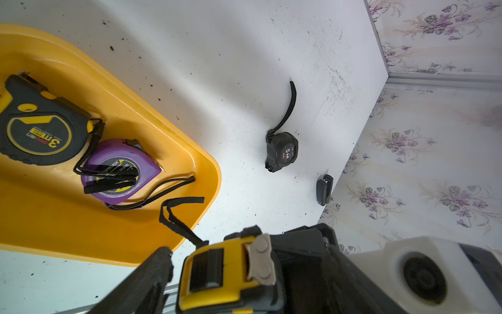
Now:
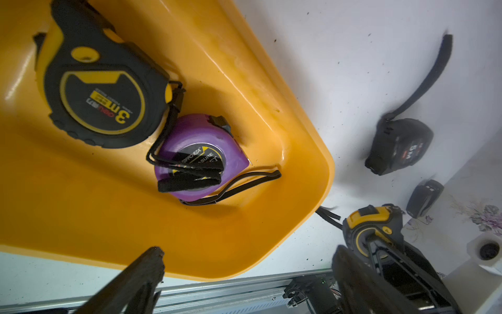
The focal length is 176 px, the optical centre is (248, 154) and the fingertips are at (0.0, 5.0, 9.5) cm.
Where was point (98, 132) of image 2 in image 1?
[34, 154]
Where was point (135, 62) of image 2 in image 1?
[63, 109]
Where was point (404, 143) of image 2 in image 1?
[279, 148]
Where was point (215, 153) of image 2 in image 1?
[130, 163]
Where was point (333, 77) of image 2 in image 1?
[221, 109]
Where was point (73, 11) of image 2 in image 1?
[19, 84]
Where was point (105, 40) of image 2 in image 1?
[41, 98]
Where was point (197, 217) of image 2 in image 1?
[126, 221]
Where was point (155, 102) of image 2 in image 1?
[79, 132]
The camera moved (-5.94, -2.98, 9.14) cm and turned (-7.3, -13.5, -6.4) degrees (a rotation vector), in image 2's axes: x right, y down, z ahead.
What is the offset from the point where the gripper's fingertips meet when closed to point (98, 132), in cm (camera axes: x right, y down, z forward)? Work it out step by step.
In image 1: (34, 154)
Lens distortion: small
With the camera's turn undone = (34, 154) rotated by (7.3, 13.5, 6.4) degrees = (115, 116)
Shift in x = 115 − 98 = 17 px
Pixels from centre = 115 − 248 = -133 px
Depth = (focal length × move right − pixels from centre × move ahead) / shift = (176 × (-5.94) − (-133) × 9.14) / 17 = (-1045.44 − (-1215.62)) / 17 = 170.18 / 17 = 10.0 cm
Right of the camera = (x − centre x) × depth / focal length = (98 − 248) × 10.0 / 176 = -8.5 cm
Down from the camera = (y − centre y) × depth / focal length = (132 − 154) × 10.0 / 176 = -1.2 cm
Offset = (right, down, depth) − fingertips = (-8.5, -1.2, 10.0) − (0.0, 5.0, 9.5) = (-8.5, -6.2, 0.5) cm
Is that point where the fingertips would close? no
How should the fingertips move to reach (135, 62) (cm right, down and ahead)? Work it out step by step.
In image 1: (63, 109)
Lens distortion: small
With the camera's turn undone = (63, 109) rotated by (7.3, 13.5, 6.4) degrees = (134, 79)
Shift in y = 79 − 62 = 17 px
Pixels from centre = 79 − 154 = -75 px
Depth = (focal length × move down − pixels from centre × move ahead) / shift = (176 × (-2.98) − (-75) × 9.14) / 17 = (-524.48 − (-685.5)) / 17 = 161.02 / 17 = 9.5 cm
Right of the camera ≈ -6.2 cm
Down from the camera ≈ -4.7 cm
Offset = (right, down, depth) − fingertips = (-6.2, -4.7, 9.5) − (0.0, 5.0, 9.5) = (-6.2, -9.7, 0.0) cm
Is that point where the fingertips would close? no
